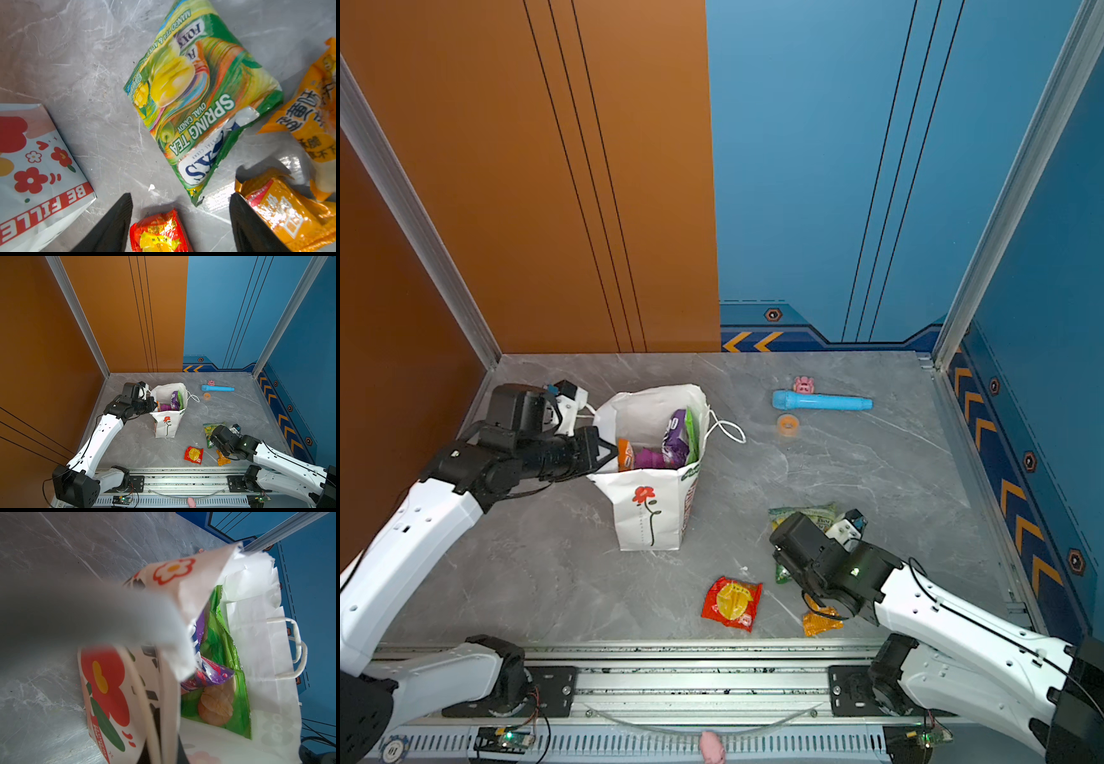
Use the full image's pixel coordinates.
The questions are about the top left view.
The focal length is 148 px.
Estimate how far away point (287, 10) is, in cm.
11.3
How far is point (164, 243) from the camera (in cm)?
17.0
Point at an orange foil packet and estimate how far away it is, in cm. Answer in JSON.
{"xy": [294, 216], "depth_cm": 10.8}
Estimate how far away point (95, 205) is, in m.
0.264
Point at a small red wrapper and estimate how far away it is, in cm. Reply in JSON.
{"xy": [159, 232], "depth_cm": 17.2}
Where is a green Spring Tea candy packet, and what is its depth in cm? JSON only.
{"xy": [202, 98], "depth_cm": 11.8}
